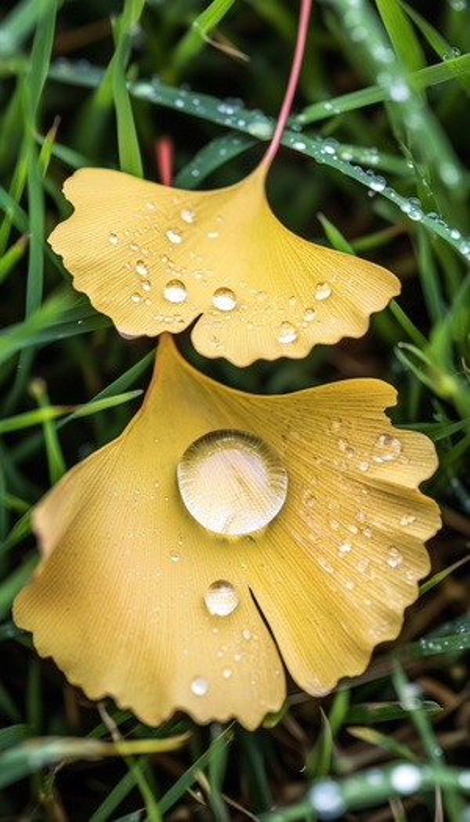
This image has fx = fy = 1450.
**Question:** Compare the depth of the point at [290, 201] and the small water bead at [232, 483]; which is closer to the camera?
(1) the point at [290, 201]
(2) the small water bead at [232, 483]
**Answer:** (2) the small water bead at [232, 483]

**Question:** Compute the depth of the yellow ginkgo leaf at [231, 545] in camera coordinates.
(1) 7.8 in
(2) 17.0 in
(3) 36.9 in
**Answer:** (1) 7.8 in

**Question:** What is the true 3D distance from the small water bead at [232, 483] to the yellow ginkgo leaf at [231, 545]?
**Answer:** 0.4 in.

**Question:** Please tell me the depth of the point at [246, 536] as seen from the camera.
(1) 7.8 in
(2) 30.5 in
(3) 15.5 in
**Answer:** (1) 7.8 in

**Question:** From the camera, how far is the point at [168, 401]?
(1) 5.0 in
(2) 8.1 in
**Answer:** (2) 8.1 in

